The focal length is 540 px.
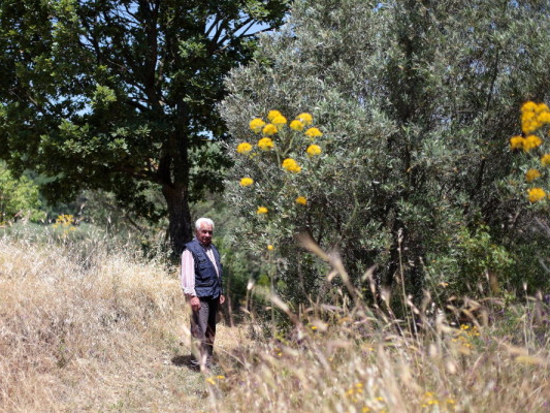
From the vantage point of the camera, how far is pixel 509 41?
680cm

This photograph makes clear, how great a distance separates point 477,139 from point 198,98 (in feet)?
20.2

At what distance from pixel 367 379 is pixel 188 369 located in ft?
15.6

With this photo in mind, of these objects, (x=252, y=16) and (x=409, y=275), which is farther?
(x=252, y=16)

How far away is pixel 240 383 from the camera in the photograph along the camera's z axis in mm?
4881

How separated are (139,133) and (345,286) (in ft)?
17.8

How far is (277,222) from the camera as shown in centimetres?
678

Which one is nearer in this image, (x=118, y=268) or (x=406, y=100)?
(x=406, y=100)

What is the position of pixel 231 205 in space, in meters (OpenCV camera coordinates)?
(-0.65, -0.01, 8.12)

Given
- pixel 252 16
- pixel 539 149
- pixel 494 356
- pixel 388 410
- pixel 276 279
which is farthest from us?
pixel 252 16

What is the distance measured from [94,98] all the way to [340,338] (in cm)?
773

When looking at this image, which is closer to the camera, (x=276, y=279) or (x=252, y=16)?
(x=276, y=279)

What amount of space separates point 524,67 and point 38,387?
6835 millimetres

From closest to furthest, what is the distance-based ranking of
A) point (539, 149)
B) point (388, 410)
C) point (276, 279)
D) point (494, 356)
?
point (388, 410) → point (494, 356) → point (539, 149) → point (276, 279)

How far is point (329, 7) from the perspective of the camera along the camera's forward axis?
799 centimetres

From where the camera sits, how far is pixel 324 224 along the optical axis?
697cm

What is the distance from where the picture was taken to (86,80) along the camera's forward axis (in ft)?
35.6

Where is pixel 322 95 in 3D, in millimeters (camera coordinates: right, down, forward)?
(656, -1535, 7491)

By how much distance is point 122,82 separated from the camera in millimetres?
11161

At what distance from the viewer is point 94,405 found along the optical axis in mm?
5822

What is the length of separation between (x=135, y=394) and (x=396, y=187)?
3966 mm

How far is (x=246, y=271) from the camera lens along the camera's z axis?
18.7 meters

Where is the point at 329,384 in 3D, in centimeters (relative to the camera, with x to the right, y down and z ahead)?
(37, 122, 372)
